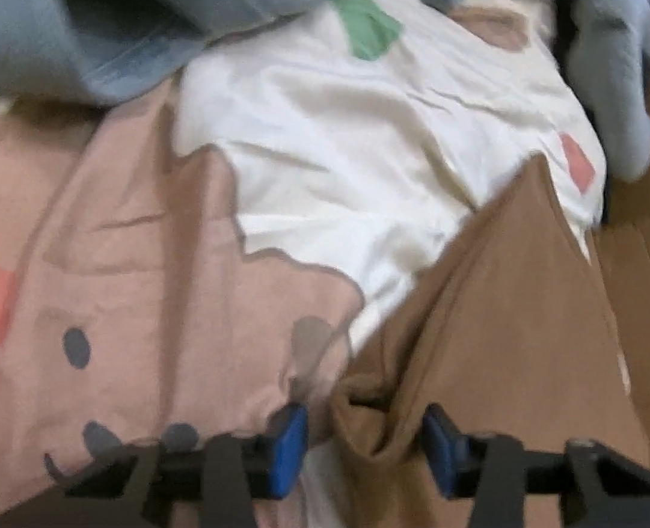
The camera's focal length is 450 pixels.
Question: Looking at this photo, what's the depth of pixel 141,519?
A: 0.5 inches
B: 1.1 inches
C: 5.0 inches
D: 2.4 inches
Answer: D: 2.4 inches

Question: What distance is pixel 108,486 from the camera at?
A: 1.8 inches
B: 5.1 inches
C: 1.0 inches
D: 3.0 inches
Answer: D: 3.0 inches

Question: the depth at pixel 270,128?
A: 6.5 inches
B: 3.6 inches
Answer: A: 6.5 inches

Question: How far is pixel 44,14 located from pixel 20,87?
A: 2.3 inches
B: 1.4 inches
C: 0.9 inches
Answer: C: 0.9 inches

